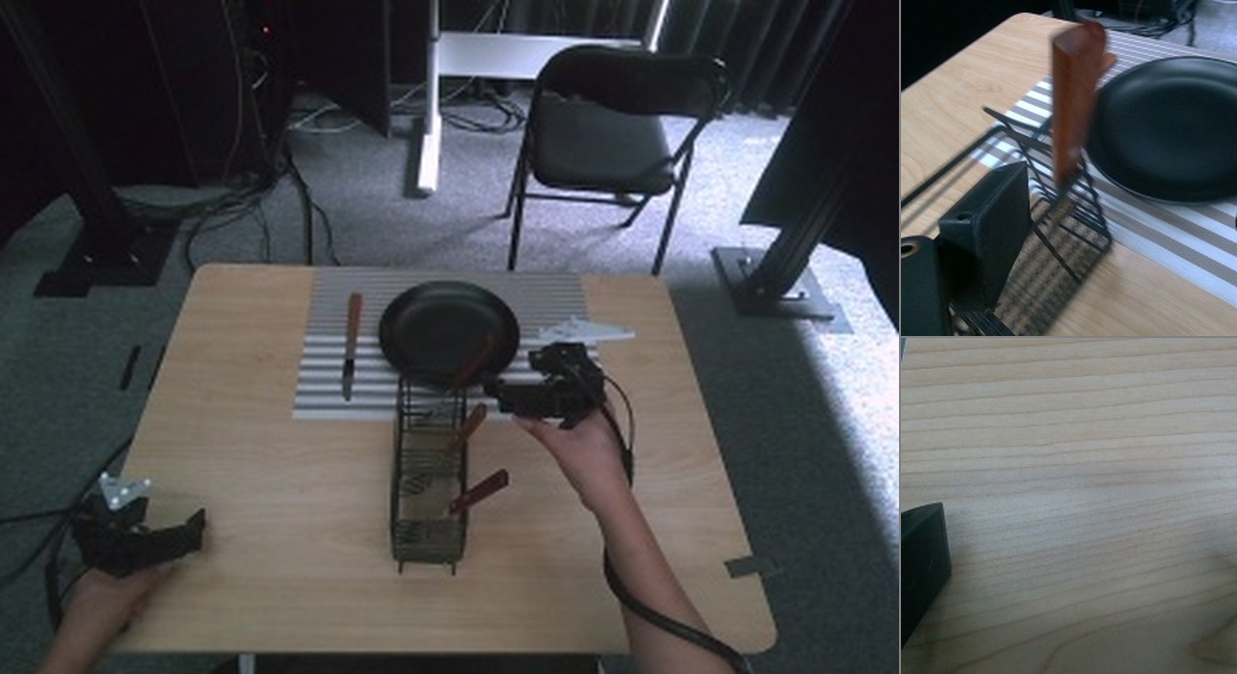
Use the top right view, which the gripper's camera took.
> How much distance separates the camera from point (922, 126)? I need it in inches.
17
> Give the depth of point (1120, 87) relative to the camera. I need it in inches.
14
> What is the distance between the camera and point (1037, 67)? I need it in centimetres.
47
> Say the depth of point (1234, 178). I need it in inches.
10
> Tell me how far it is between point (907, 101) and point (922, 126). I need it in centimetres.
8
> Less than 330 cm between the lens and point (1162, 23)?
Yes
